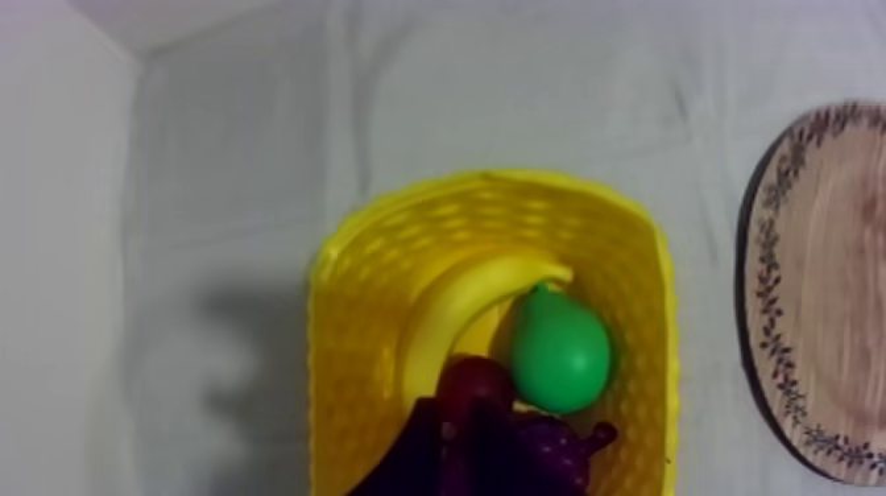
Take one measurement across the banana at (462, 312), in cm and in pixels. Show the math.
Physical size ~ 11.0 cm
Edges: (401, 364), (536, 251)
Size in the image = sqrt((536 - 401)**2 + (364 - 251)**2) = 176 px
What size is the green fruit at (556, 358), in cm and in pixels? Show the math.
Physical size ~ 6.4 cm
Edges: (534, 403), (582, 306)
Size in the image = sqrt((582 - 534)**2 + (403 - 306)**2) = 108 px
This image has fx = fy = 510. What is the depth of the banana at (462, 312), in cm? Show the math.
Distance = focal length * physical size / size in the image = 510 * 11.0 / 176 = 31.9 cm
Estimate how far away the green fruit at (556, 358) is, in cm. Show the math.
Distance = focal length * physical size / size in the image = 510 * 6.4 / 108 = 30.2 cm
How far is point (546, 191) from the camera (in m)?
0.259
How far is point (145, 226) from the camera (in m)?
0.392
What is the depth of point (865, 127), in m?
0.301
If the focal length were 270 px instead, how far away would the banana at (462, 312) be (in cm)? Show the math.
Distance = focal length * physical size / size in the image = 270 * 11.0 / 176 = 16.9 cm
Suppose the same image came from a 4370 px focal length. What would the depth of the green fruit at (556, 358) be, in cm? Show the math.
Distance = focal length * physical size / size in the image = 4370 * 6.4 / 108 = 259.0 cm
